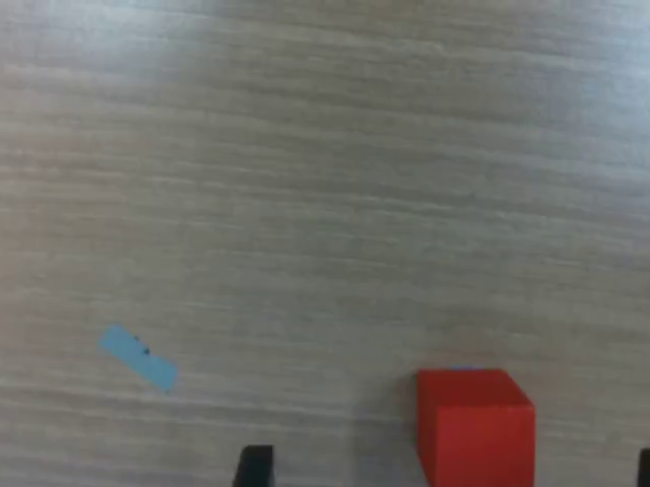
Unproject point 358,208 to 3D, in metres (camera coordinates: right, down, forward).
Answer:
(0.009, -0.010, 0.170)

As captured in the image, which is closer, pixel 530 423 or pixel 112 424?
pixel 530 423

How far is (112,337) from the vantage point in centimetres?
17.3

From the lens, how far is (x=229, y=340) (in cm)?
17.4

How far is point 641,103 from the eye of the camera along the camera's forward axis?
16.8 centimetres

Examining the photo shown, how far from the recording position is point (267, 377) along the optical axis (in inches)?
6.94

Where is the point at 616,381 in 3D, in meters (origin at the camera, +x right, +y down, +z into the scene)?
(0.084, 0.039, 0.180)

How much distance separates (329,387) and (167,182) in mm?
73

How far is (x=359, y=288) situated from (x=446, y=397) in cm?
3.7

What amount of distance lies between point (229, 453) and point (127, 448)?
0.094 ft

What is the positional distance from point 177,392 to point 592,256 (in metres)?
0.122

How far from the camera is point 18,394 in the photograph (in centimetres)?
17.4

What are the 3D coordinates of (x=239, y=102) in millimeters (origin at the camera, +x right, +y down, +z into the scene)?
(-22, -38, 165)

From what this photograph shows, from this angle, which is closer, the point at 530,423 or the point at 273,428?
the point at 530,423

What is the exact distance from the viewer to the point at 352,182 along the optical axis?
16.9 cm

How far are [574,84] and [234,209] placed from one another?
0.097 m

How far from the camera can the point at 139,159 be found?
166 mm

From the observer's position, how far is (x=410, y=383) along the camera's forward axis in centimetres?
17.8

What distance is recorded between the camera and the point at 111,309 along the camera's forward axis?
172mm

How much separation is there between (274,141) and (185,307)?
0.171 feet
